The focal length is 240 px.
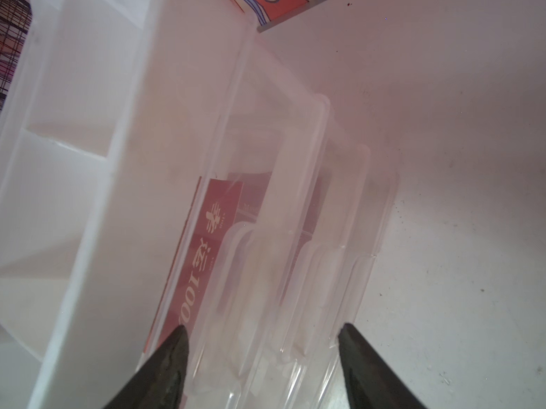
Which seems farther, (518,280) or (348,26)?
(348,26)

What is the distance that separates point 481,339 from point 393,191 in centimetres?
12.3

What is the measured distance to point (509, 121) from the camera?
0.190 m

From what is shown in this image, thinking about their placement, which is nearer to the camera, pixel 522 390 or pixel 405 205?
pixel 522 390

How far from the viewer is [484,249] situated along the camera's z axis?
182 millimetres

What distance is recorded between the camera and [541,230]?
166mm

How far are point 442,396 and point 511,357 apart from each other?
0.053 m

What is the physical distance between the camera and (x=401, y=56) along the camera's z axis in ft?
0.864

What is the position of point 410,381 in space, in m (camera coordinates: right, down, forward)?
(0.110, 0.132, 0.192)

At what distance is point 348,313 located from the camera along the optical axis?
0.768 ft

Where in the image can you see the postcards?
[212,226]

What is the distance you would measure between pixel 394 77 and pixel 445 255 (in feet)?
0.597

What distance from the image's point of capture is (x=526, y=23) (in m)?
0.199

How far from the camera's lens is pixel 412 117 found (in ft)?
0.786

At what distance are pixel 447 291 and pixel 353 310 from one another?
3.14 inches

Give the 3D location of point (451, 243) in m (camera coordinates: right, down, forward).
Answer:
(0.145, 0.029, 0.196)

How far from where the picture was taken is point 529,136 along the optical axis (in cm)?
18.1

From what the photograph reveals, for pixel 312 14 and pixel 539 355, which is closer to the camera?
pixel 539 355
